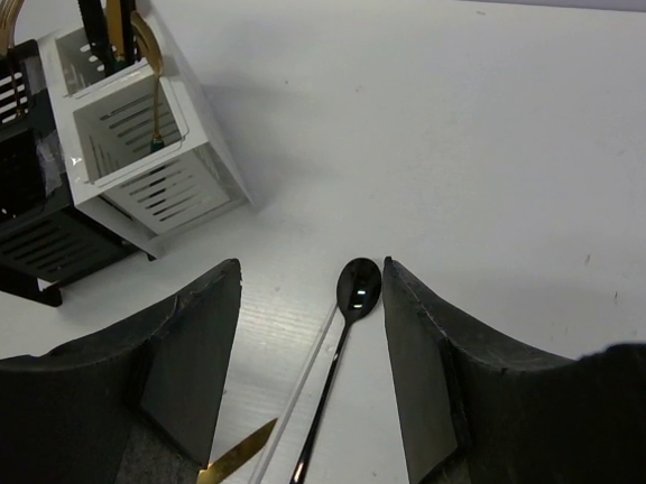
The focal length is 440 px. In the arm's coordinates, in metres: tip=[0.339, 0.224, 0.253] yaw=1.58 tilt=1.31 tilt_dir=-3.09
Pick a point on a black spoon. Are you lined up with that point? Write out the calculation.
Black spoon: pixel (359, 280)
Spot straight below the gripper: (365, 359)
Offset right in the image: about -0.002 m
Offset up in the image: about 0.062 m
Image right, in the arm's axes = (cos(yaw), sin(yaw)) = (cos(1.58), sin(1.58)) = (-0.009, 1.000)
Image up, in the arm's axes = (-sin(yaw), cos(yaw)) = (-1.000, -0.009)
Move = offset right * image right + offset up * image up = -0.002 * (-0.009, 1.000) + 0.062 * (-1.000, -0.009) = (-0.062, -0.003) m
Goal = tip + move = (0.339, 0.224) + (-0.062, -0.003) = (0.277, 0.221) m
Distance to move = sqrt((-0.062)^2 + (-0.003)^2) = 0.062 m
Lined up (within 0.02 m)? 0.062 >= 0.02, so no
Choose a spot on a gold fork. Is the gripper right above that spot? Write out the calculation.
Gold fork: pixel (6, 17)
Spot straight below the gripper: (365, 359)
Offset right in the image: about -0.283 m
Offset up in the image: about 0.260 m
Image right, in the arm's axes = (cos(yaw), sin(yaw)) = (cos(1.58), sin(1.58)) = (-0.009, 1.000)
Image up, in the arm's axes = (-sin(yaw), cos(yaw)) = (-1.000, -0.009)
Move = offset right * image right + offset up * image up = -0.283 * (-0.009, 1.000) + 0.260 * (-1.000, -0.009) = (-0.257, -0.285) m
Goal = tip + move = (0.339, 0.224) + (-0.257, -0.285) = (0.082, -0.061) m
Distance to move = sqrt((-0.257)^2 + (-0.285)^2) = 0.384 m
Lined up (within 0.02 m)? 0.384 >= 0.02, so no
